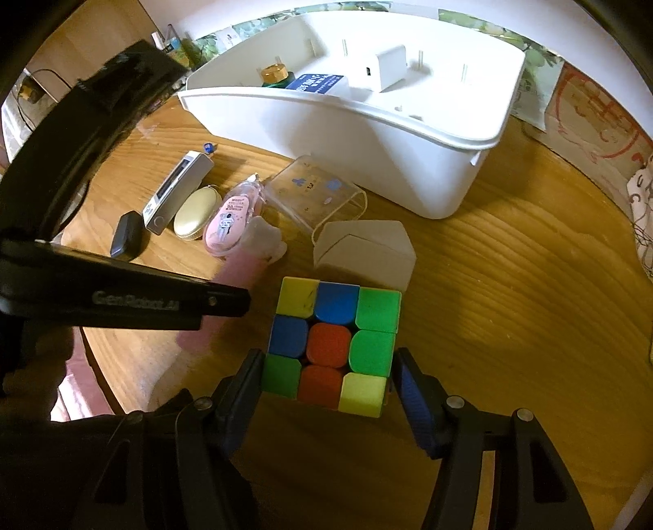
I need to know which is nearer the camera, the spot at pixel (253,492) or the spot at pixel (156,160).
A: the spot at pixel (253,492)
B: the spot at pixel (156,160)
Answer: A
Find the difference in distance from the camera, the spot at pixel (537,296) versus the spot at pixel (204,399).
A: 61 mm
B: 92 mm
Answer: A
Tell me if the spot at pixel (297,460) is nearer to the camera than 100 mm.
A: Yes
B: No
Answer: B
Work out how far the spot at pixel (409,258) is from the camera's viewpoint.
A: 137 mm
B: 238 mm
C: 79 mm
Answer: A
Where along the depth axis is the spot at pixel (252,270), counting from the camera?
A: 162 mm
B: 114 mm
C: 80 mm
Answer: A
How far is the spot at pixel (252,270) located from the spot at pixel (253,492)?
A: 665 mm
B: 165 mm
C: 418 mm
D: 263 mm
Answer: B
